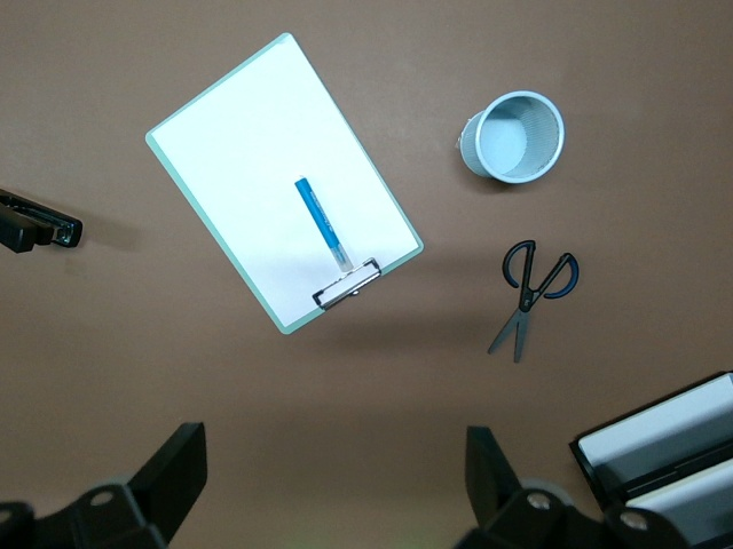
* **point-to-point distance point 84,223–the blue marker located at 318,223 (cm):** 31
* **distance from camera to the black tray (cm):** 58
